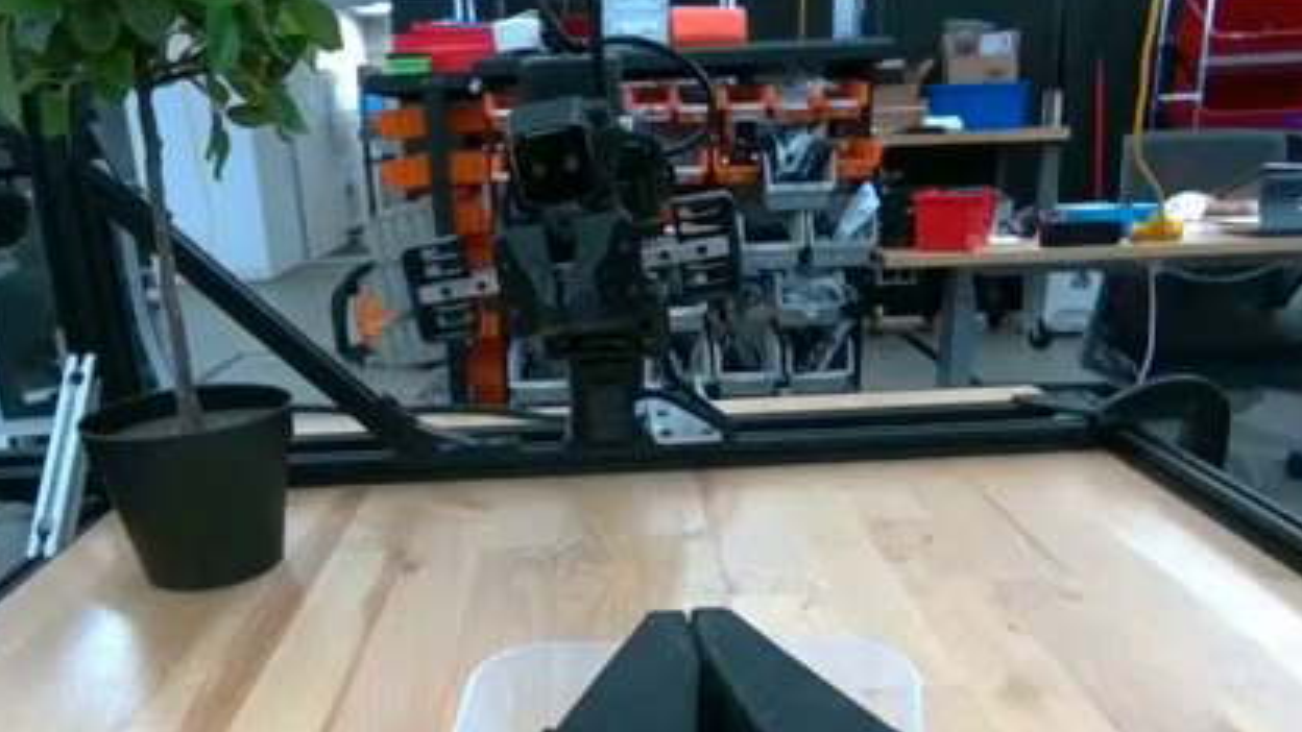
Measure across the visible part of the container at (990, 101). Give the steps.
Real size: about 34.9 cm
Edges: (927, 106), (1028, 106)
Size in the image = 1028 - 927 = 101 px
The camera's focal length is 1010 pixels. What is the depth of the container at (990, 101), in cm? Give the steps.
Distance from the camera = focal length * real size / size in the image = 1010 * 34.9 / 101 = 349.0 cm
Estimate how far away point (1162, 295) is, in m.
2.60
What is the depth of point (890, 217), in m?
2.33
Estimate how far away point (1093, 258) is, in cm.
216.4
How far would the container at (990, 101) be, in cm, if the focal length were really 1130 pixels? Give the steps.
Distance from the camera = focal length * real size / size in the image = 1130 * 34.9 / 101 = 390.5 cm
